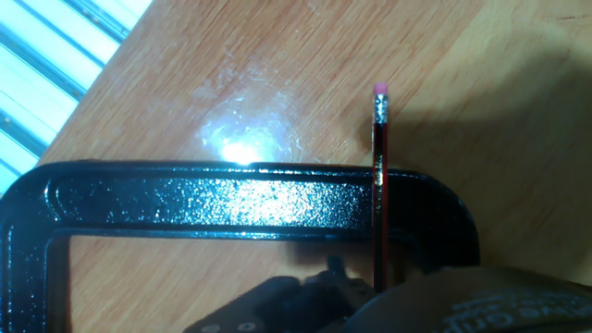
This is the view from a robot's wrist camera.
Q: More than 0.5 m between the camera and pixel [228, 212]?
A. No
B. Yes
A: A
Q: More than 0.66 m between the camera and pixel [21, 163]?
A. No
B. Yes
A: A
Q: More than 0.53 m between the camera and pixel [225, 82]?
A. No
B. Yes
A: A
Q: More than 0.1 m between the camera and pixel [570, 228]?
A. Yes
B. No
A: A
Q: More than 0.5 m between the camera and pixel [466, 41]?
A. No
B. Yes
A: A
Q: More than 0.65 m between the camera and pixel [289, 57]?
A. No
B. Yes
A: A
